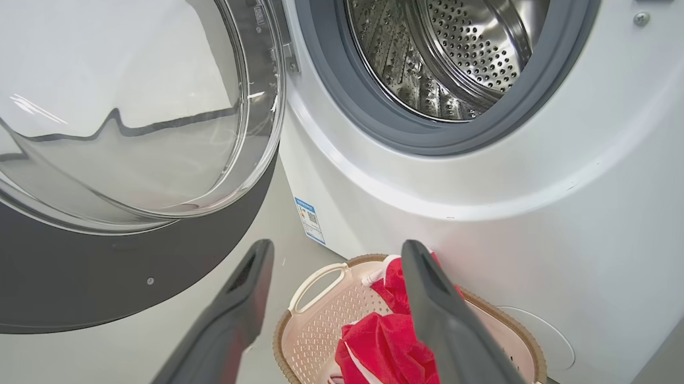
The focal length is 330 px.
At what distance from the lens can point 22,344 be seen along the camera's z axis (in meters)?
0.65

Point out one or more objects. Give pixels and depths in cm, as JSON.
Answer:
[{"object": "small blue label", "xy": [310, 220], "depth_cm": 70.9}]

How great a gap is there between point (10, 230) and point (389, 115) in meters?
0.42

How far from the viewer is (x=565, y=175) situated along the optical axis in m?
0.29

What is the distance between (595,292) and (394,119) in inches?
11.72

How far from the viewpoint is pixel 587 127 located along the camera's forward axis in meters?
0.27

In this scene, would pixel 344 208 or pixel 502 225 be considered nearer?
pixel 502 225

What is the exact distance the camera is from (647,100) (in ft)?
0.75

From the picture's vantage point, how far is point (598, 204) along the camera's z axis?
277 mm

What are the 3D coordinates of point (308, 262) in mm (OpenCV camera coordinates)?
(-77, 159, 725)

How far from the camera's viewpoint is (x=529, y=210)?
1.069ft

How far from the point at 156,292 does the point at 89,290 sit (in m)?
0.07

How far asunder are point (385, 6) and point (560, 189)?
0.49 meters

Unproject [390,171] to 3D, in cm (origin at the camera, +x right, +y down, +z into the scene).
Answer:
(6.8, -2.9, 46.8)

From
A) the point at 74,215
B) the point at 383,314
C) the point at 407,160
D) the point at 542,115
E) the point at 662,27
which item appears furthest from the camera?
the point at 383,314

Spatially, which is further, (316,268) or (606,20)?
(316,268)

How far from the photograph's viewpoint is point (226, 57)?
0.40m

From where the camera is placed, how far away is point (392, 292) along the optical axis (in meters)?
0.42
